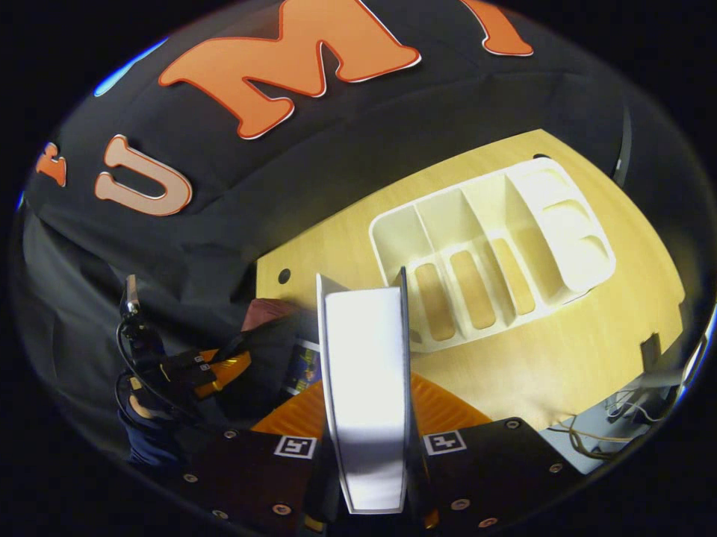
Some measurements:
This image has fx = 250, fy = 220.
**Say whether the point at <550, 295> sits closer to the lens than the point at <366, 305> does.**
no

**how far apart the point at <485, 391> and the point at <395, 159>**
61.1 centimetres

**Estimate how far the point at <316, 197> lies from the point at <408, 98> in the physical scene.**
36.7 centimetres

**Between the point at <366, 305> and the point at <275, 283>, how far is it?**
68.9 centimetres

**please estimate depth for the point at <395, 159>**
53.2 centimetres

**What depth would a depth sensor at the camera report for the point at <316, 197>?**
59.6 centimetres

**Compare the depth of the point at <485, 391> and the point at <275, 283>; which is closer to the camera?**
the point at <485, 391>

